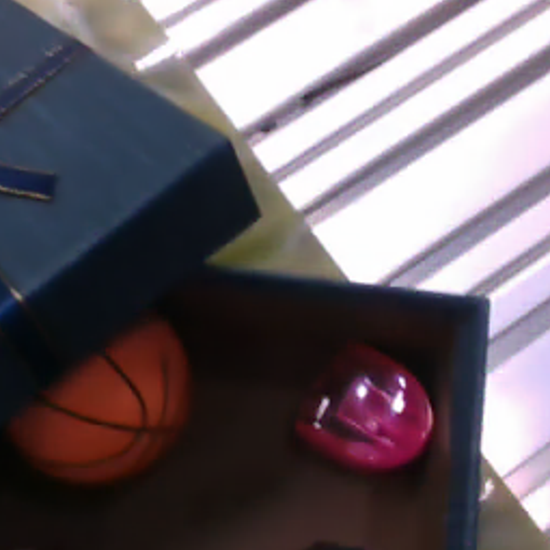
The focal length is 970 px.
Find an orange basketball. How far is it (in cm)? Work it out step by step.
Position in the image: (98, 428)
Edges: (43, 471), (184, 361)
Size in the image = √((184 − 43)² + (471 − 361)²) = 179 px
Actual size ≈ 5.3 cm
Depth = focal length × actual size ÷ size in the image = 970 × 5.3 ÷ 179 = 28.7 cm
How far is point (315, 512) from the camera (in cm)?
32.7
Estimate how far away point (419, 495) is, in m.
0.326
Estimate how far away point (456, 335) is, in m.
0.292
